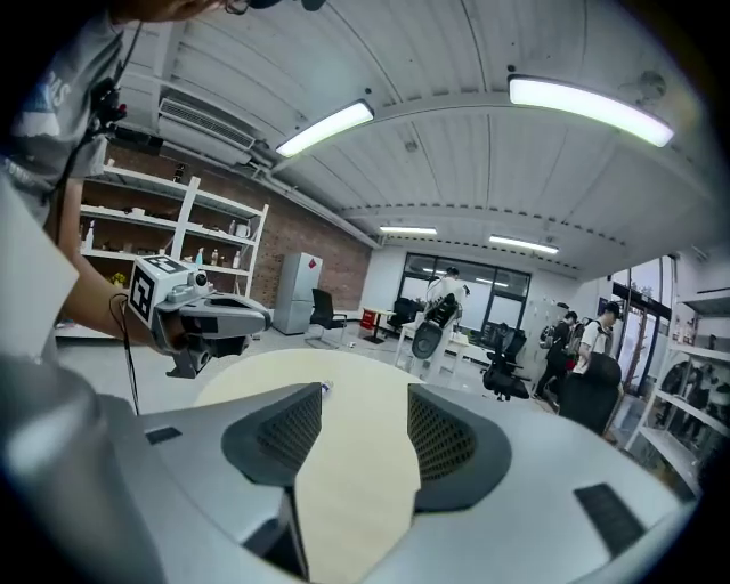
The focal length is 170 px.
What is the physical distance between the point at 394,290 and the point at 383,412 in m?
4.94

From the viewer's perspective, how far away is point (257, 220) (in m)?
2.39

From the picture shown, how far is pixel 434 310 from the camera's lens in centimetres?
200.1

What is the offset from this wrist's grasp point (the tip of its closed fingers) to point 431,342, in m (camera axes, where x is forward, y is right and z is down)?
(1.851, 0.843, 0.470)

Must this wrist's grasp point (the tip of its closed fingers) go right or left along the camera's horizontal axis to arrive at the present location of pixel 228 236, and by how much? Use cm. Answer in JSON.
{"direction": "left", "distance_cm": 168.7}

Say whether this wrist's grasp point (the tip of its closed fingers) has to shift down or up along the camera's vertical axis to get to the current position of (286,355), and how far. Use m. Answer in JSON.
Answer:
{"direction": "down", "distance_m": 0.243}

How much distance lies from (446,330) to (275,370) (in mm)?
1932

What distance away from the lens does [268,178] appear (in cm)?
225.5

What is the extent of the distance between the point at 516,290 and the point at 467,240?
1.91 m

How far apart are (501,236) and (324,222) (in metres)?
3.70

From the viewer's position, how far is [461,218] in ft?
8.76

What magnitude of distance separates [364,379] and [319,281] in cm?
362.0

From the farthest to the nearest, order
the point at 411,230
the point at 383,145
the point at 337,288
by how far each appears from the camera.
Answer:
the point at 337,288 → the point at 411,230 → the point at 383,145

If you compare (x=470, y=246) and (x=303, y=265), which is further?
(x=470, y=246)

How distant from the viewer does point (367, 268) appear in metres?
5.79

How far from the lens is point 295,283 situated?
2983 millimetres

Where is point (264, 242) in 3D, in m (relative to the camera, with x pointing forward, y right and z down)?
(2.836, -1.792, -1.042)

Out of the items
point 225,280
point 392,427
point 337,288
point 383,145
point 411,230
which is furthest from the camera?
point 337,288

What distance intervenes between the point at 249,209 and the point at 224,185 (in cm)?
85.1

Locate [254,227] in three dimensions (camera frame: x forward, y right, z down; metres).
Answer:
(2.403, -1.719, -1.153)

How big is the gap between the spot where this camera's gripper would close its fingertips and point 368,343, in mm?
3767

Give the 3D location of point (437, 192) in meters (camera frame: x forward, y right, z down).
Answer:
(2.435, 1.234, -1.754)

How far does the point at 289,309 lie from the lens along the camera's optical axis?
3.02 meters

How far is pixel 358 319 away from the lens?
5925 mm

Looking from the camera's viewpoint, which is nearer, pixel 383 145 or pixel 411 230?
pixel 383 145

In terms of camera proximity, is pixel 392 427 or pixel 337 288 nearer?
pixel 392 427

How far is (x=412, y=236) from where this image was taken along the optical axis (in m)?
4.93
